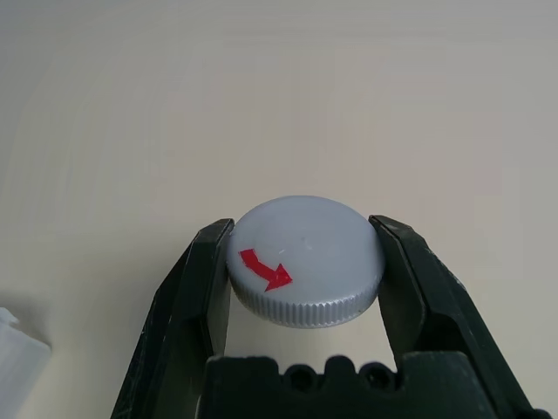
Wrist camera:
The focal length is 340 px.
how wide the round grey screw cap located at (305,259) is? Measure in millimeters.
47 millimeters
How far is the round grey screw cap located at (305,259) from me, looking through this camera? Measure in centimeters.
10.1 centimeters
